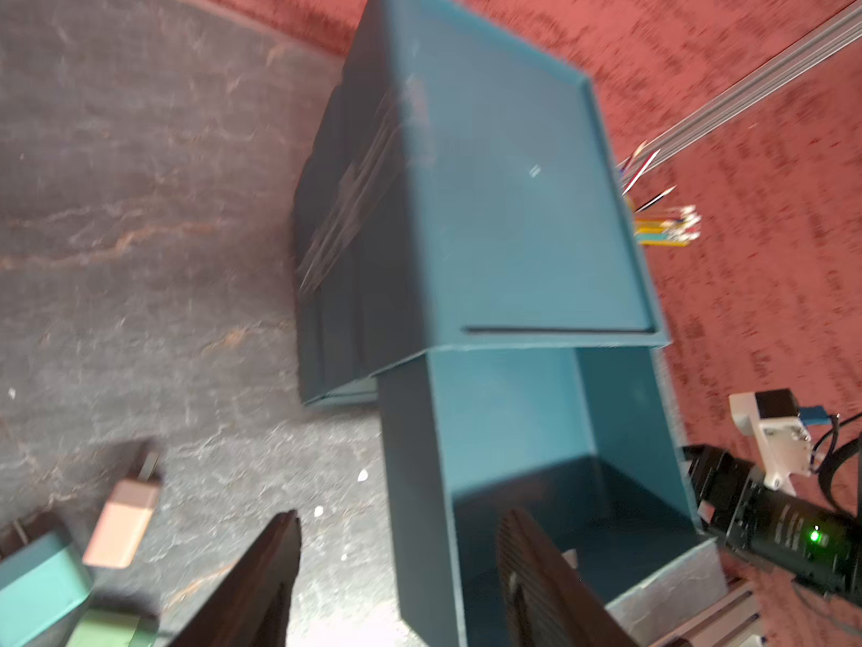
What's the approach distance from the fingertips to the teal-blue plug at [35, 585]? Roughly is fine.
6 cm.
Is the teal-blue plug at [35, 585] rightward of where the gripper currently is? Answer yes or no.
No.
